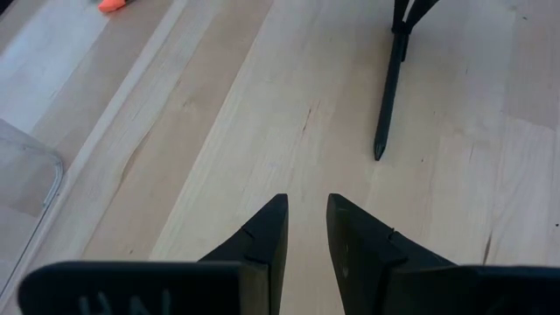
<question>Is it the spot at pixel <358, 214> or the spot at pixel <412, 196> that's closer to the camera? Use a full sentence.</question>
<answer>Looking at the spot at pixel <358, 214> and the spot at pixel <412, 196>, the camera sits closer to the spot at pixel <358, 214>.</answer>
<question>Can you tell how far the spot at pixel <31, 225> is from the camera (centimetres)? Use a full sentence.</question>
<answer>The estimated depth of the spot at pixel <31, 225> from the camera is 21.5 cm.</answer>
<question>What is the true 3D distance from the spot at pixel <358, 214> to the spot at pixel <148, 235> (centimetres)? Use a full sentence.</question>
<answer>The spot at pixel <358, 214> and the spot at pixel <148, 235> are 18.4 cm apart.</answer>
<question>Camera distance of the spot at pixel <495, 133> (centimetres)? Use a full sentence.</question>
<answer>The camera is separated from the spot at pixel <495, 133> by 24.5 cm.</answer>
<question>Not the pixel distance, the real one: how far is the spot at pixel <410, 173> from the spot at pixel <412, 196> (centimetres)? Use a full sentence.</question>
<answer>The estimated distance from the spot at pixel <412, 196> to the spot at pixel <410, 173> is 1.9 cm.</answer>
